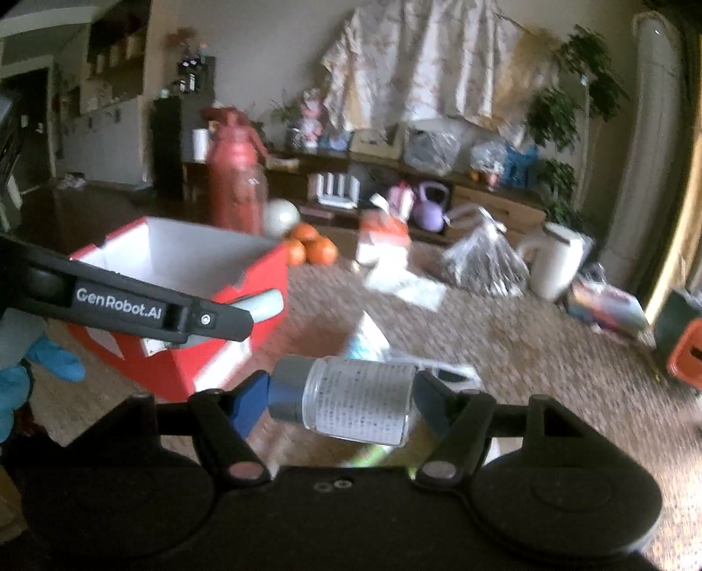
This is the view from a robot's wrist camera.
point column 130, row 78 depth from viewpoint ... 219.8 centimetres.
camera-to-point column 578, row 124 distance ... 118.0 centimetres.
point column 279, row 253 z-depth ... 38.8 centimetres.
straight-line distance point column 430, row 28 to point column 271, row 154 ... 127.8 centimetres.
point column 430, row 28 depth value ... 130.4 centimetres.
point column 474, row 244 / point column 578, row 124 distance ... 140.7 centimetres.
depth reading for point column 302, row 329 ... 43.4 centimetres.
